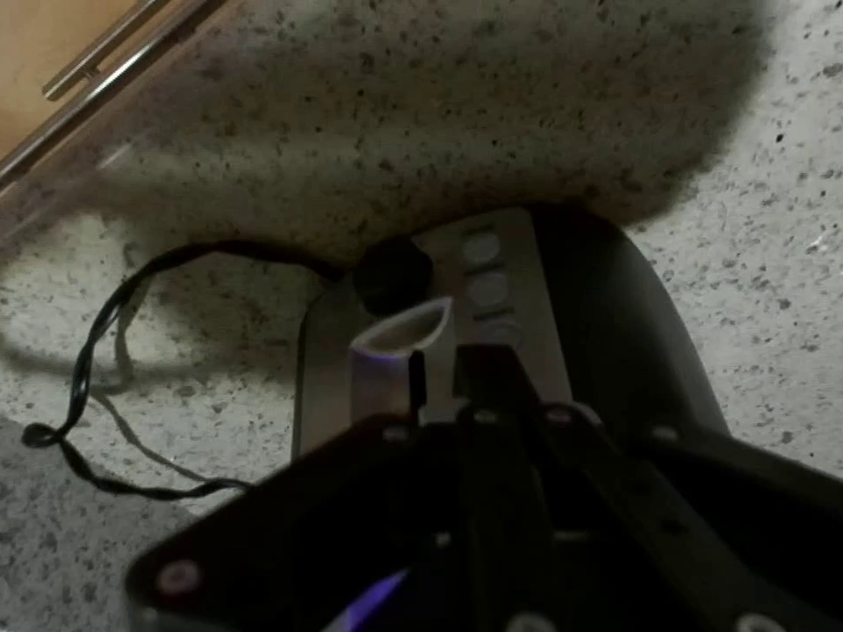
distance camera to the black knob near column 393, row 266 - 22.8 centimeters
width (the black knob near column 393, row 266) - 2.8 centimeters
